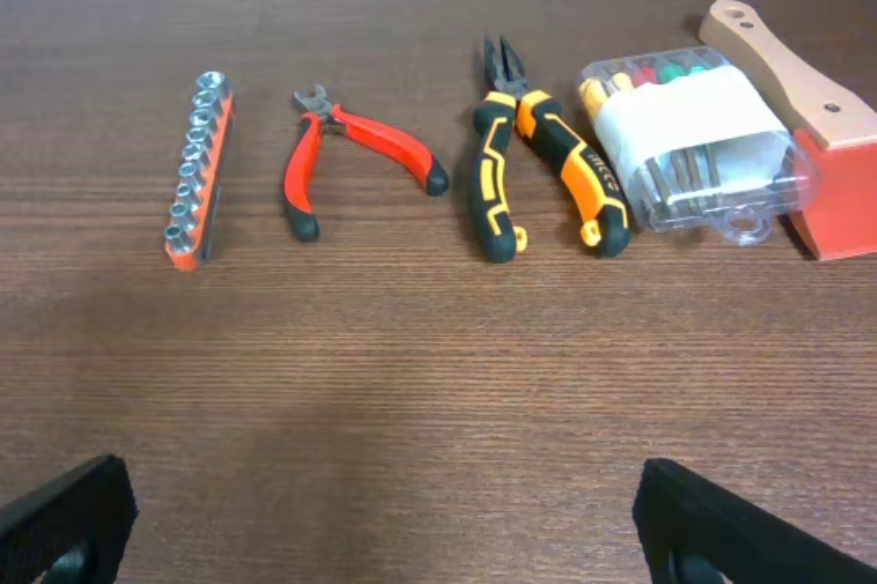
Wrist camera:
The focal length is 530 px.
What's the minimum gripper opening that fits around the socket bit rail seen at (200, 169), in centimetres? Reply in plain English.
For the socket bit rail seen at (200, 169), the width is 1.8 centimetres.
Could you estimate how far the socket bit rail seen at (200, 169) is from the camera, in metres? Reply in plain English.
Looking through the camera, the socket bit rail seen at (200, 169) is about 0.263 metres away.
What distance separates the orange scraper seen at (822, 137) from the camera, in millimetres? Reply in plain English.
Looking through the camera, the orange scraper seen at (822, 137) is about 247 millimetres away.
